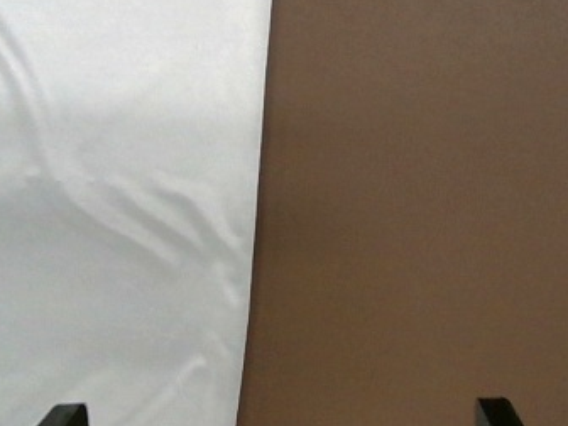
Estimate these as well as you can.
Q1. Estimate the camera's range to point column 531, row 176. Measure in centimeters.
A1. 57.1 centimeters

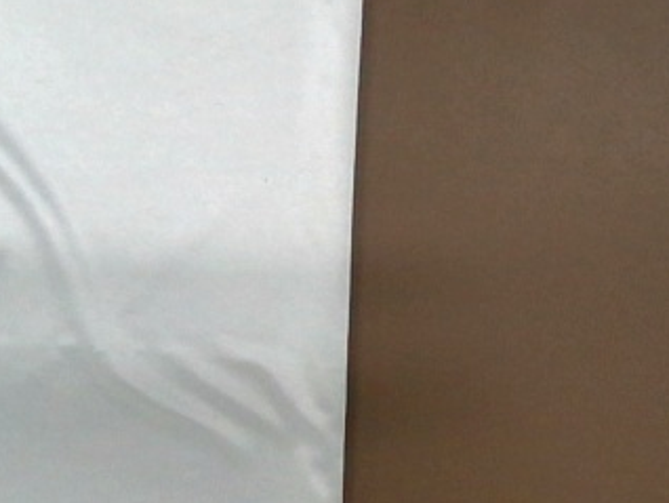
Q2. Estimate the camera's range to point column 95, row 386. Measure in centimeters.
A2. 63.2 centimeters

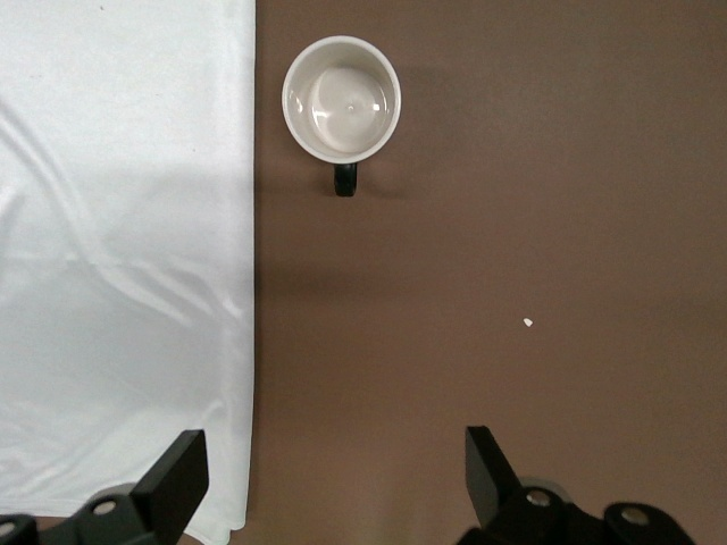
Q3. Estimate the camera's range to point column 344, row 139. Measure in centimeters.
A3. 43.4 centimeters

